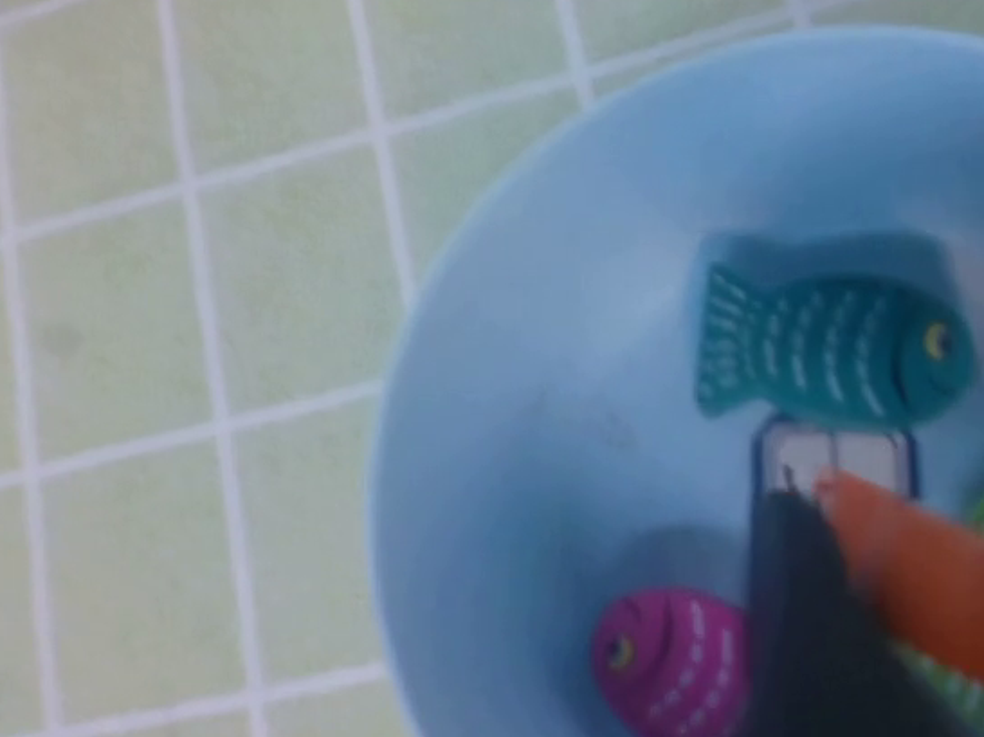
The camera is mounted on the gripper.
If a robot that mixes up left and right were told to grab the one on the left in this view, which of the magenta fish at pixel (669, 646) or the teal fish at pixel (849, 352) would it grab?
the teal fish

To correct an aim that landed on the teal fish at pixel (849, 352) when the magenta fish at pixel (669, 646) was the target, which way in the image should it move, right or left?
left

